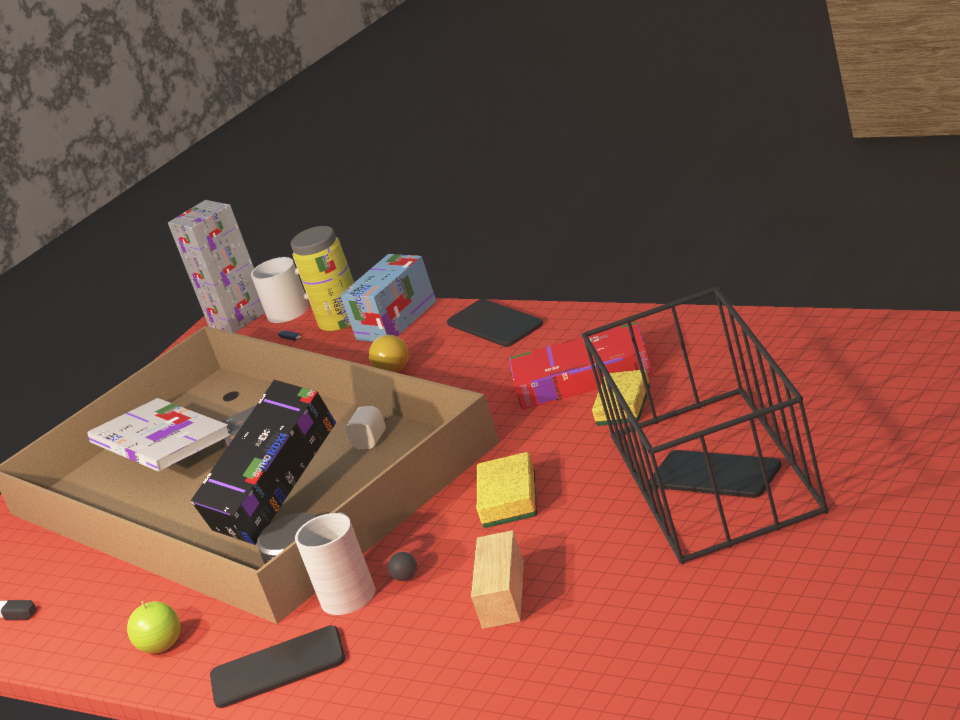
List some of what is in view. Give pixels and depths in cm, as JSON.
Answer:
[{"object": "box", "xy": [264, 461], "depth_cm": 232.7}]

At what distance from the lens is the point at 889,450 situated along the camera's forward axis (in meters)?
2.176

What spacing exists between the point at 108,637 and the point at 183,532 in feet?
0.683

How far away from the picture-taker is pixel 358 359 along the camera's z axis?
2751 millimetres

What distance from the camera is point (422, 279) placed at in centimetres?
281.5

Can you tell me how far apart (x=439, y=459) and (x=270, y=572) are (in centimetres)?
28.4

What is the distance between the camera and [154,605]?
222.0 cm

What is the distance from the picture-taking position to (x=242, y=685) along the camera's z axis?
6.940ft

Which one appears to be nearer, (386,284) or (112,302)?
(386,284)

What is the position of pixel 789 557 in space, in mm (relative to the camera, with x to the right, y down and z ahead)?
(338, 216, 2053)

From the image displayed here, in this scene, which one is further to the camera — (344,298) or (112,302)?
(112,302)

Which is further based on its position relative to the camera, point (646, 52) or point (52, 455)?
point (646, 52)

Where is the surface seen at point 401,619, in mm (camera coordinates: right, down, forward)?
(-90, 298, 2155)

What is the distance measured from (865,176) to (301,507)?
7.193 feet

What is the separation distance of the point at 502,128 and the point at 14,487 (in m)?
2.735

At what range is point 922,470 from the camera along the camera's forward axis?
83.62 inches

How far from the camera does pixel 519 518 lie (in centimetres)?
226.2

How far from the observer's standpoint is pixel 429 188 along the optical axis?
191.70 inches
